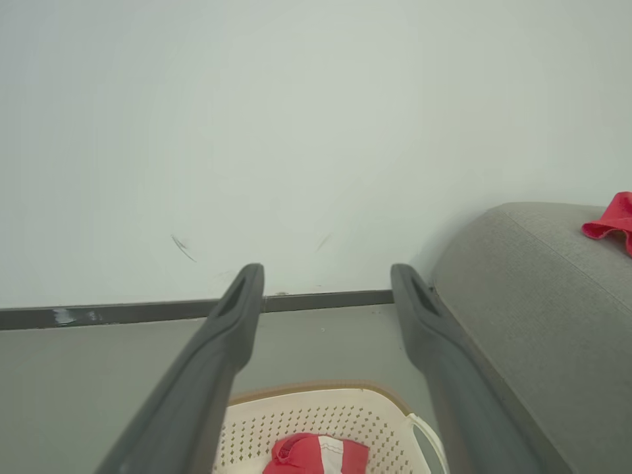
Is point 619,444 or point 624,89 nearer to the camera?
point 619,444

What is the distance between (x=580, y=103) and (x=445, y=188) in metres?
0.294

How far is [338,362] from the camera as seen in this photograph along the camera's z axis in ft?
2.015

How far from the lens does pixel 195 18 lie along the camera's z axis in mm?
362

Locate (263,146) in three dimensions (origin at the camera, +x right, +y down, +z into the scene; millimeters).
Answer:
(-77, -132, 473)

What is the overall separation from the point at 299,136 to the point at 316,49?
0.387 feet

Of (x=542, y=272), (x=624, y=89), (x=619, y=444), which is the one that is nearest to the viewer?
(x=619, y=444)

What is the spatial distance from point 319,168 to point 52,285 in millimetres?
462

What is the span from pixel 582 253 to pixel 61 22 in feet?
2.348

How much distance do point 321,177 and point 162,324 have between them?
0.399 meters

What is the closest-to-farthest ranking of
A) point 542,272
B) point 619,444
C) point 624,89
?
point 619,444, point 542,272, point 624,89

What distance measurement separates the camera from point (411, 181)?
0.572 meters

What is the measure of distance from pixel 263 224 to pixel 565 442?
549mm

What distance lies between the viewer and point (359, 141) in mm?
503

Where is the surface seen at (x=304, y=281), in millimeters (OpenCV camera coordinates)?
(-23, 91, 661)

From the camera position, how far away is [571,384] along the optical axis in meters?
0.413

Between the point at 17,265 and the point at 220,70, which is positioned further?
the point at 17,265

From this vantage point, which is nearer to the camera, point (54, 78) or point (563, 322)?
point (54, 78)

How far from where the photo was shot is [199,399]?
63mm

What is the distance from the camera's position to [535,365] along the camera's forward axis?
460mm

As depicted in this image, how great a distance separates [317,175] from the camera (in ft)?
1.714

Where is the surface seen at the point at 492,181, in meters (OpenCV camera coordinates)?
(0.351, -0.110, 0.617)

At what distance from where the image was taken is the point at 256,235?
56.3 centimetres
